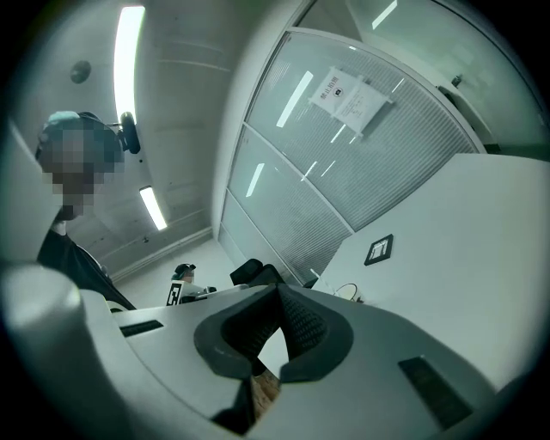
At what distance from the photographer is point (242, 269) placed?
4.237ft

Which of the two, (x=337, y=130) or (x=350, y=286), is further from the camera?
(x=337, y=130)

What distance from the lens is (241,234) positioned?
2.481 m

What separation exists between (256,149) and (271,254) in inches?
59.44

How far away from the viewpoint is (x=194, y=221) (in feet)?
11.118

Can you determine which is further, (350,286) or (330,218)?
(330,218)

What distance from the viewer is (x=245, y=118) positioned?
4.216 ft

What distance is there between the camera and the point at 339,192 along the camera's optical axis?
0.989m

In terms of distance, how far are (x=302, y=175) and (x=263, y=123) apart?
2.364ft

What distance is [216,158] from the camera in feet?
6.678

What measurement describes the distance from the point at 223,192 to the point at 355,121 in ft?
7.267

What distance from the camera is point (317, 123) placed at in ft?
2.843

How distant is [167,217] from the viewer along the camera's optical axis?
9.897 feet

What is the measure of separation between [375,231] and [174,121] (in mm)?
3137

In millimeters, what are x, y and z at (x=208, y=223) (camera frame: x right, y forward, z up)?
(-2078, 3686, -93)

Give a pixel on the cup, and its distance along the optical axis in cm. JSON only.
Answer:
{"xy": [346, 293], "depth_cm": 28.1}

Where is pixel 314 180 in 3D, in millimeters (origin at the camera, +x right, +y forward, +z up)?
(336, 1093, 344)

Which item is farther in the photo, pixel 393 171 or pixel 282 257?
pixel 282 257
